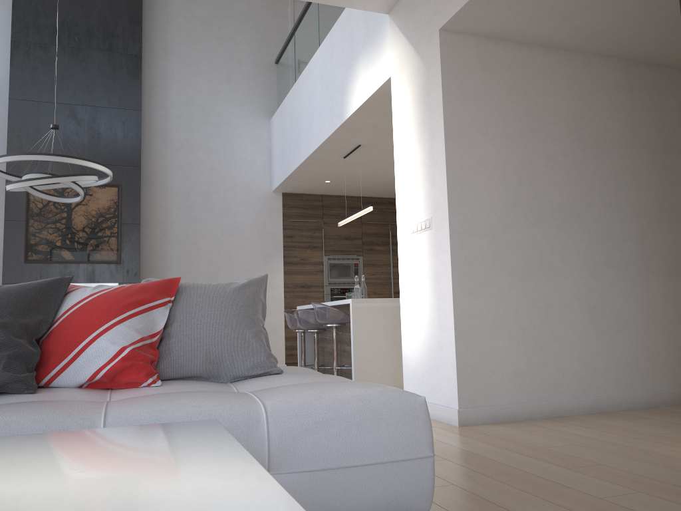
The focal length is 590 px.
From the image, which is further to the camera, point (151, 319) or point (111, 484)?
point (151, 319)

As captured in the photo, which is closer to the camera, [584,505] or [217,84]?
[584,505]

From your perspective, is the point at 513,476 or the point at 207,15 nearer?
the point at 513,476

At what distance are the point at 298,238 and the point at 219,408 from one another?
6791 mm

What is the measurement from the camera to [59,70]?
7247 millimetres

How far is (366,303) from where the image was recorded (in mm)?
5313

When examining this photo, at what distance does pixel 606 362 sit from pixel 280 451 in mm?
3066

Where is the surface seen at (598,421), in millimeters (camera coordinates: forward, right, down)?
(3543, 1552, 997)

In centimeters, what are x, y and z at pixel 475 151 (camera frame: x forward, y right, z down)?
(380, 87, -67)

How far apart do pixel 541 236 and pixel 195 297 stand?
2.49 meters

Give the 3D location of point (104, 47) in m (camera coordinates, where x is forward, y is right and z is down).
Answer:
(7.46, -2.98, -2.63)

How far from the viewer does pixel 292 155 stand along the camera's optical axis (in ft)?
23.8

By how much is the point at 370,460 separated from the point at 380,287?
704 cm

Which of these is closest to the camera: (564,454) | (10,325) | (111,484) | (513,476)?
(111,484)

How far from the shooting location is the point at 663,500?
2.01 metres

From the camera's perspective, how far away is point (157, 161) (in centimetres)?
783

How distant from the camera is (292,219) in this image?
836 cm

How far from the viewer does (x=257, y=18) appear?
28.0 feet

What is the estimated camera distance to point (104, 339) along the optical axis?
6.70ft

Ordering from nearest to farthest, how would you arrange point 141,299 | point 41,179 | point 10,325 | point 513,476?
point 10,325
point 141,299
point 513,476
point 41,179

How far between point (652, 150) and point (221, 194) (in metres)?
5.41

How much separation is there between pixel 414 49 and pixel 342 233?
4614 mm

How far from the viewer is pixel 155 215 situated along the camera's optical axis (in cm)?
774
